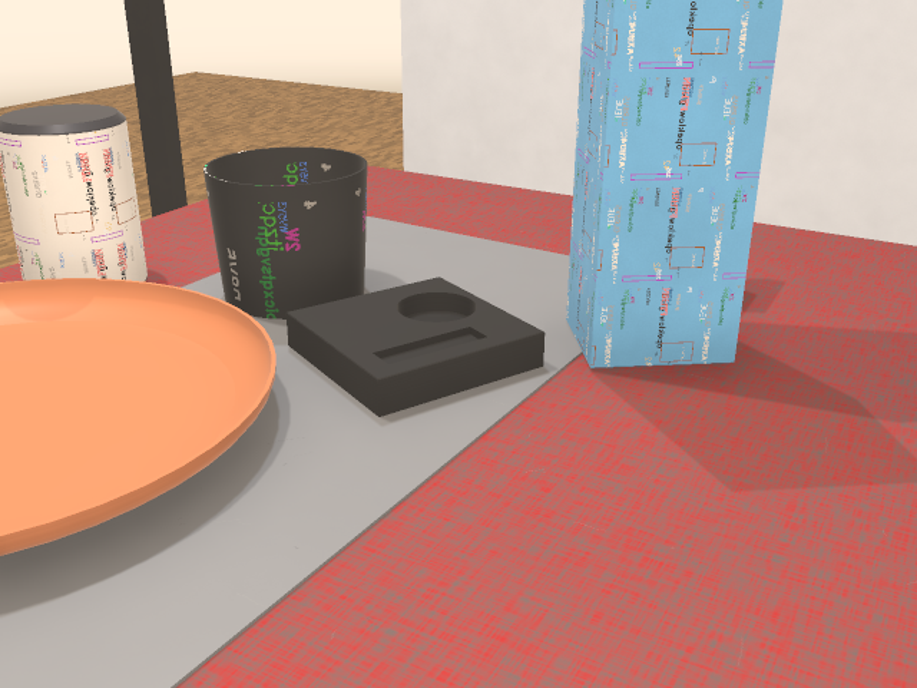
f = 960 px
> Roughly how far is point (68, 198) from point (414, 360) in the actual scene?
About 24 centimetres.
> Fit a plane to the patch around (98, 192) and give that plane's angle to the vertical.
About 0 degrees.
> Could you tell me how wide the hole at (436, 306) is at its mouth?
About 4 centimetres.
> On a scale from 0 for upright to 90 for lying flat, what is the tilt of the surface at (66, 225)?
About 0 degrees.
